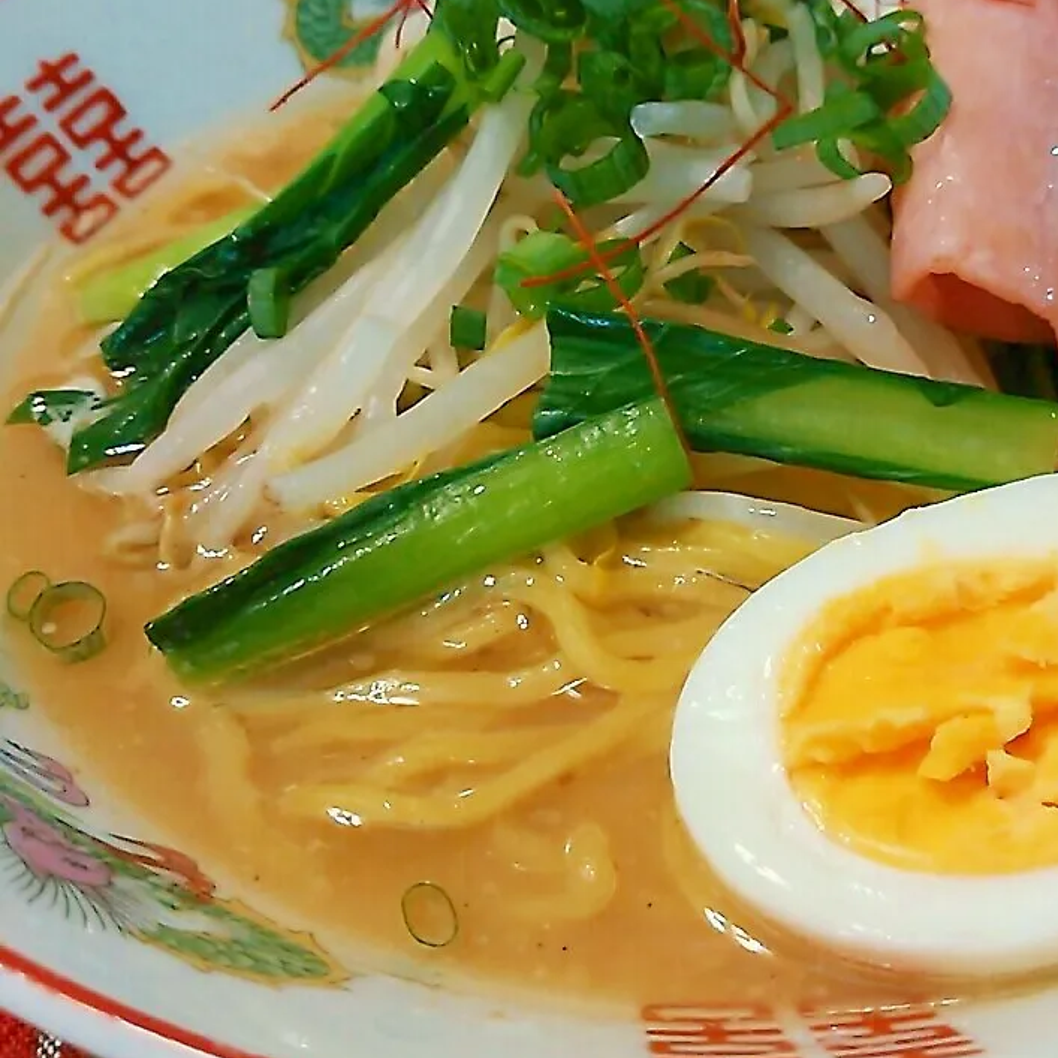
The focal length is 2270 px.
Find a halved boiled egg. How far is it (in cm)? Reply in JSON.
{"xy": [1036, 725], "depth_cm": 16.7}
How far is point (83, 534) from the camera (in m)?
0.202
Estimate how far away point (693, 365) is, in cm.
19.5
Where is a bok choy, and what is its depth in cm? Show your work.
Pixel: (424, 542)
Edge pixels: (163, 650), (675, 434)
Size in the image = sqrt((675 - 163)^2 + (650 - 434)^2) = 556 px
Real size ≈ 4.6 cm
Distance = focal length * real size / size in the image = 2270 * 4.6 / 556 = 18.8 cm
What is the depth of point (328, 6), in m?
0.247
